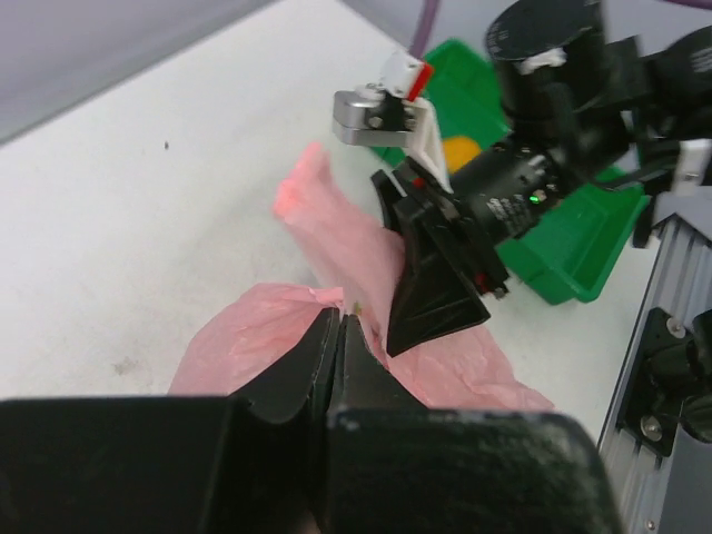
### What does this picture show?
A black robot arm and a dark gripper in the foreground are at a thin pink plastic bag on a white table, with a green bin holding something yellow-orange behind them.

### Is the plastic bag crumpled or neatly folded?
Crumpled

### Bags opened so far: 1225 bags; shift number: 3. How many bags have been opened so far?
So far, 1225 bags have been opened.

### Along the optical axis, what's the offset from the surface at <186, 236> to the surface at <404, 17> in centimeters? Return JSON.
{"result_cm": 28.5}

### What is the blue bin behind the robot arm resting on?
The bin is green; it's on a white table.

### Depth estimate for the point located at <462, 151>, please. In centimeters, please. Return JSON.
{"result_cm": 55.1}

